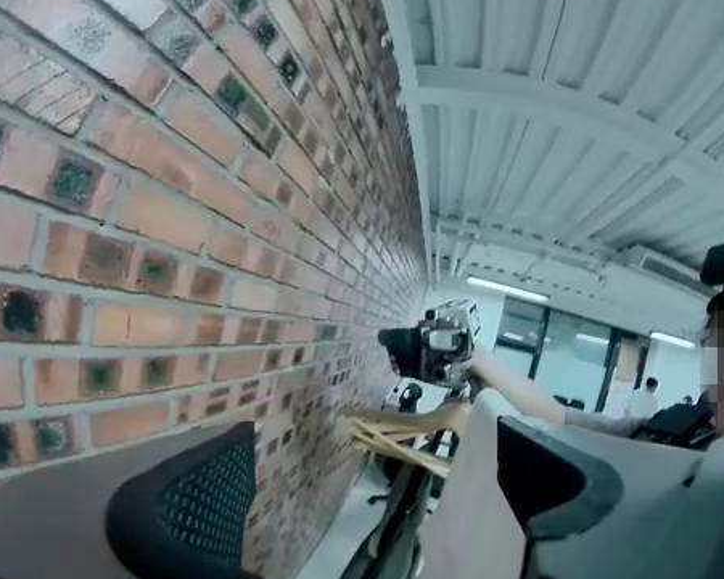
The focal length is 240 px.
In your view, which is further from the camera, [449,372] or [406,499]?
[406,499]

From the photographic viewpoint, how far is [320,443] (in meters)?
0.844

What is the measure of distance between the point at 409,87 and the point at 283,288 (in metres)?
0.991

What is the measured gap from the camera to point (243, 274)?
36.2cm

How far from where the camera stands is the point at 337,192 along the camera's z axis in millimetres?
570

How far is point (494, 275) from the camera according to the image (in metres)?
3.664

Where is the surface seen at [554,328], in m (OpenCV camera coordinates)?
(3.646, 0.710, 3.776)

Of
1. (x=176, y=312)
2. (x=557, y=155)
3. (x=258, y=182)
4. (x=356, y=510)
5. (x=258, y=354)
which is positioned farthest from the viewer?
(x=356, y=510)

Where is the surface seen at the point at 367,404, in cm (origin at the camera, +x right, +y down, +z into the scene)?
(3.1, 78.7, 154.9)

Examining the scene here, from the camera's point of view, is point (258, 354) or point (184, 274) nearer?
point (184, 274)

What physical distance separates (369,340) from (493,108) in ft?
4.364

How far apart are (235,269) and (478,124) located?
5.449ft

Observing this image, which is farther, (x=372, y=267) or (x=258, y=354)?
(x=372, y=267)

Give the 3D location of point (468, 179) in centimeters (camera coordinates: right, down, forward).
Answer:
(89.0, -95.0, 186.0)

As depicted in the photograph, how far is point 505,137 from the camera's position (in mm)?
1287

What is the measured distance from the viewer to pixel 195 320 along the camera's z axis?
29.4cm

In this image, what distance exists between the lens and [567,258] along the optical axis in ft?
6.697

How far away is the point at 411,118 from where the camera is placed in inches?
37.80

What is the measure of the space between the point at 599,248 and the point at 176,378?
3078 millimetres

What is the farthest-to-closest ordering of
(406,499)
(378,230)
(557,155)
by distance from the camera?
(557,155) → (378,230) → (406,499)

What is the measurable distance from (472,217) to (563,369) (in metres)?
3.711

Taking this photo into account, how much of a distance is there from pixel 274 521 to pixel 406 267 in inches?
62.71

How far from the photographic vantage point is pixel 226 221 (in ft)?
1.015
